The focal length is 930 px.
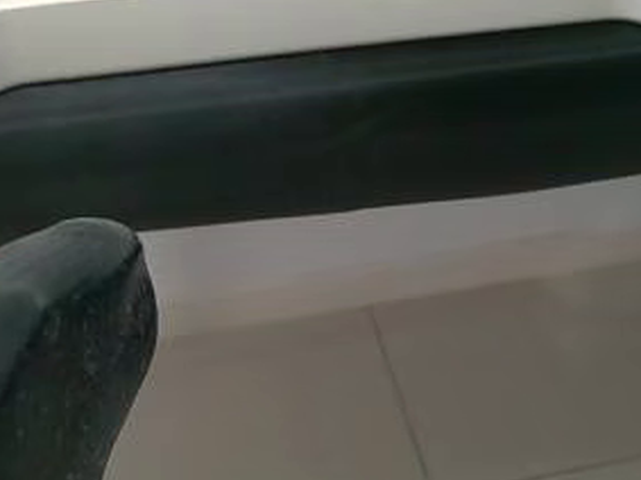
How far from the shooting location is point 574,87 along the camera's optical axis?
345mm

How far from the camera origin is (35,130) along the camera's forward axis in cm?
32.6

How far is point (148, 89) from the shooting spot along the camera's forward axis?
33.8 centimetres

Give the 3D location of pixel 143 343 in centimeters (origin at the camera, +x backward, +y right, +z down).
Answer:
(-10.3, -1.9, 1.1)

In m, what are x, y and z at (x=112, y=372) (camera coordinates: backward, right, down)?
(-0.091, -0.020, 0.013)

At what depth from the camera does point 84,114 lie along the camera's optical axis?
0.329 metres

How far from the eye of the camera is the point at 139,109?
32.9 cm

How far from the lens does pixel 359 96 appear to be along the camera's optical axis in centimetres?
33.1

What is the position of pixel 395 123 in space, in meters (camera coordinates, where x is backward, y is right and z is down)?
(-0.338, 0.028, -0.043)

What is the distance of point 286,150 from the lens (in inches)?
13.29

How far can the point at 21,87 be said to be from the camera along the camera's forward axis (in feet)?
1.136

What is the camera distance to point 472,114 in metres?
0.343
